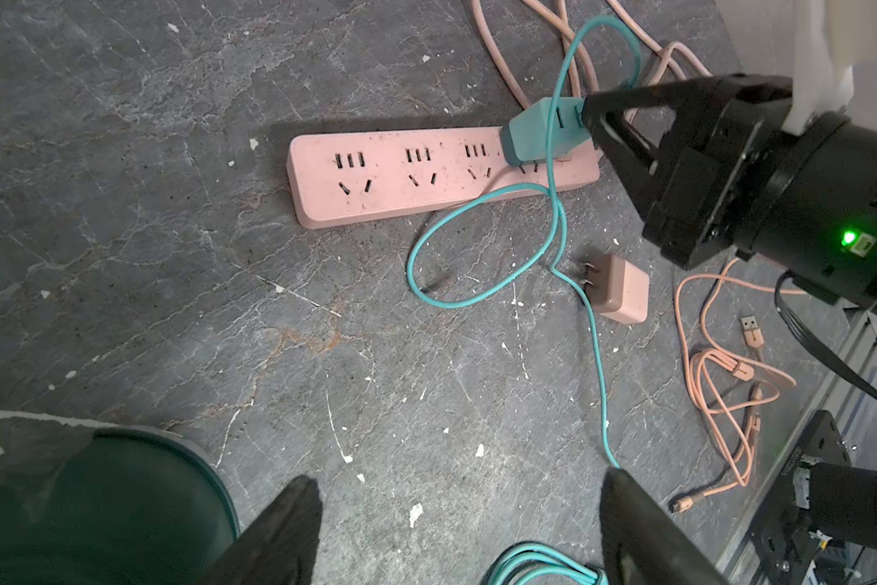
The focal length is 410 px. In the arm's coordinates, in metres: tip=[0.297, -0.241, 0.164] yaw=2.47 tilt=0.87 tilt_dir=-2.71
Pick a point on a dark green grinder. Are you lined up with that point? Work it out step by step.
Dark green grinder: at (49, 520)
Where the gripper would land if it went straight down: (326, 440)
Error right in the picture ≈ -0.082 m
Error up in the picture ≈ -0.003 m
Picture right, in the arm's axes = (cos(yaw), sin(yaw)) = (cos(2.47), sin(2.47)) = (-0.783, 0.622)
Picture up, in the arm's axes = (-sin(yaw), cos(yaw)) = (-0.622, -0.783)
Move = error right × picture right + error up × picture up = -0.082 × (-0.783, 0.622) + (-0.003) × (-0.622, -0.783) = (0.066, -0.049) m
New position = tip + move = (0.297, -0.241) + (0.066, -0.049) = (0.363, -0.290) m
Length of the move = √(0.066² + (-0.049)²) = 0.082 m
Lined up (within 0.02 m)? 0.082 ≥ 0.02, so no
